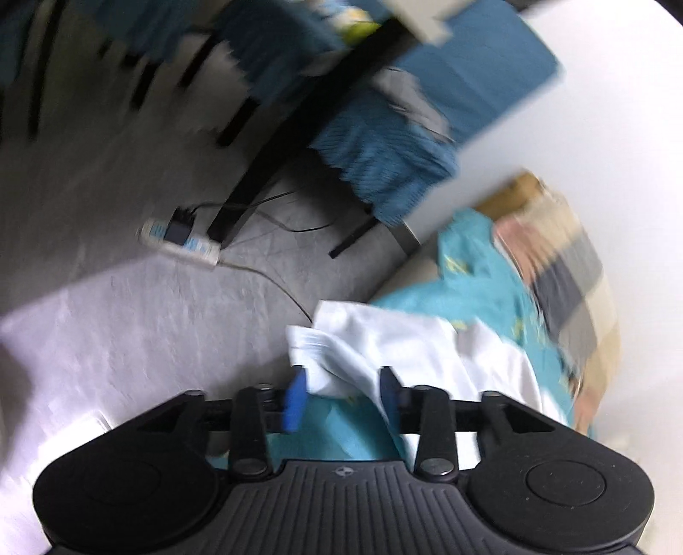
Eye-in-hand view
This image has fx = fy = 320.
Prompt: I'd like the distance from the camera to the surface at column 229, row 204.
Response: 22.2 in

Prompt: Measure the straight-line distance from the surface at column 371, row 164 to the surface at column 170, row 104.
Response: 24.8 in

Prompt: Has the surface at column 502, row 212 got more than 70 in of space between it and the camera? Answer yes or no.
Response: no

